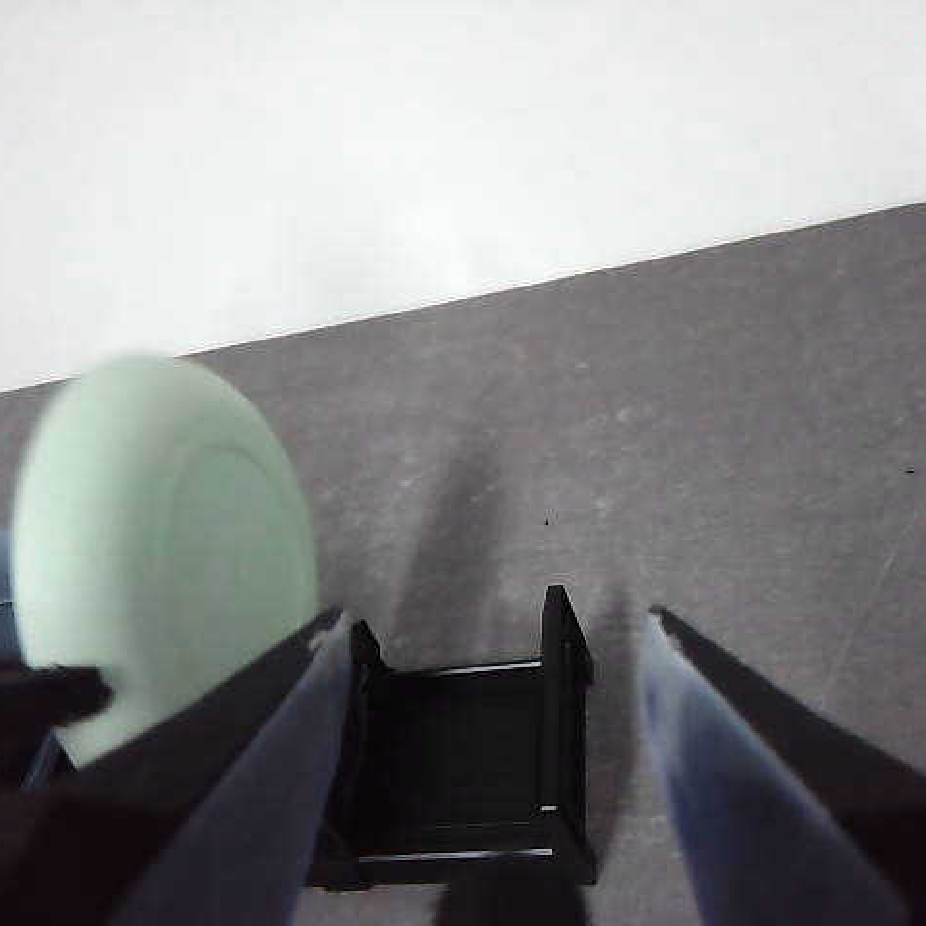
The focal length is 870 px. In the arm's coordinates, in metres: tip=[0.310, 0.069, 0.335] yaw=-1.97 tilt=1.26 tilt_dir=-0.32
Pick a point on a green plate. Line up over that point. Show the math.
Green plate: at (164, 531)
Spot straight below the gripper: below the image
Gap right in the image ≈ -0.147 m
Gap up in the image ≈ 0.143 m
Image right, in the arm's axes = (cos(yaw), sin(yaw)) = (cos(-1.97), sin(-1.97)) = (-0.389, -0.921)
Image up, in the arm's axes = (-sin(yaw), cos(yaw)) = (0.921, -0.389)
Move = gap right × image right + gap up × image up = -0.147 × (-0.389, -0.921) + 0.143 × (0.921, -0.389) = (0.189, 0.080) m
Goal = tip + move = (0.310, 0.069) + (0.189, 0.080) = (0.499, 0.149) m
Length of the move = √(0.189² + 0.080²) = 0.205 m
Lined up already (within 0.02 m)? 0.205 ≥ 0.02, so no
